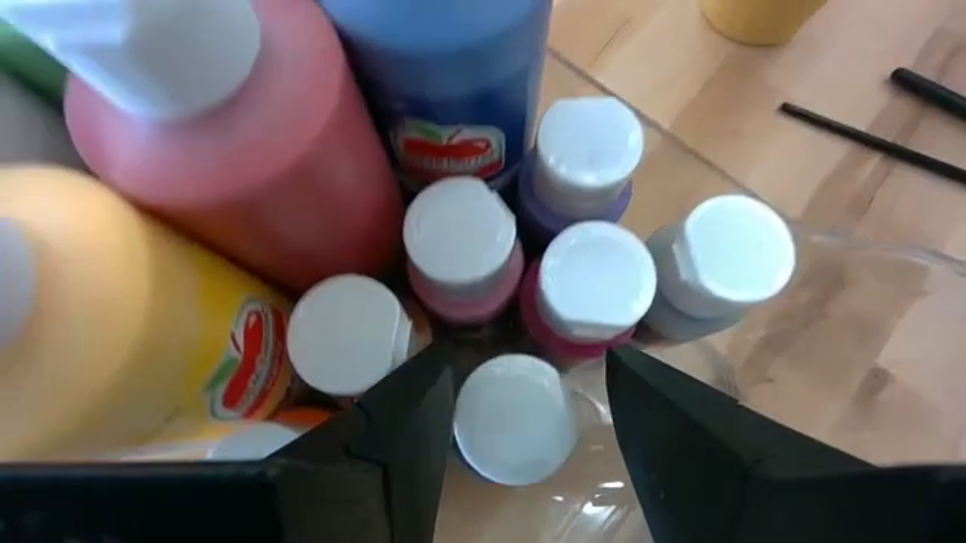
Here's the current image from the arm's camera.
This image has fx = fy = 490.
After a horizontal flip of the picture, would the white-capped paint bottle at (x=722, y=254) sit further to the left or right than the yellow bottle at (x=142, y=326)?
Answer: Left.
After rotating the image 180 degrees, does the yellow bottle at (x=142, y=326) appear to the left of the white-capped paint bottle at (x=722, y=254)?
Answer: No.
